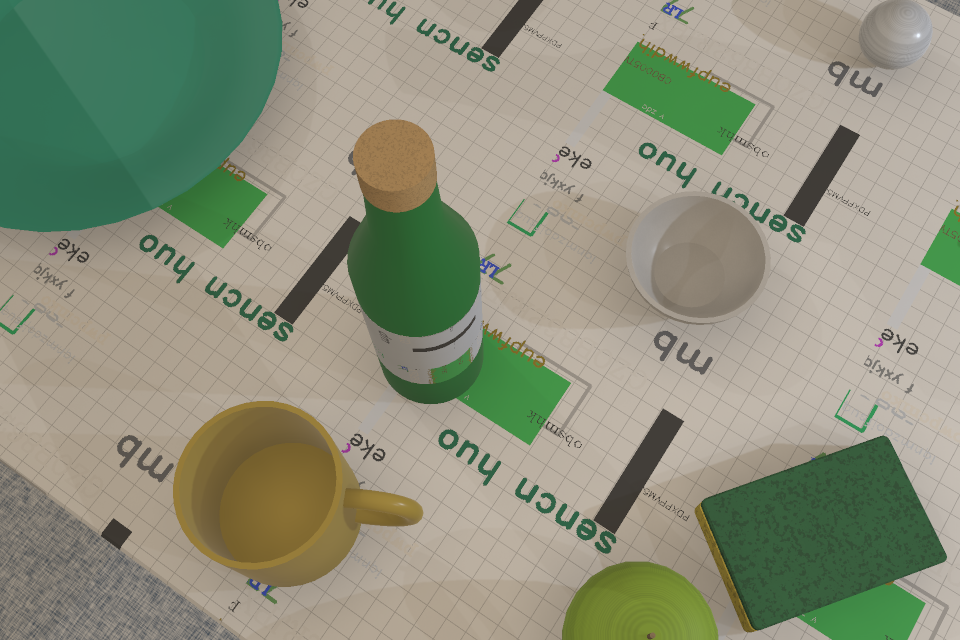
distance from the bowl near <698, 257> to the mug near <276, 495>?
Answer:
Taking depth into account, the bowl near <698, 257> and the mug near <276, 495> are 27.9cm apart.
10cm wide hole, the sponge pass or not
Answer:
yes
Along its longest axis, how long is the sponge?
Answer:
Measured along its longest side, the sponge is about 11.0cm.
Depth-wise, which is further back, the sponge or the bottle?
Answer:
Measured from the camera, the farther of the sponge and the bottle is the sponge.
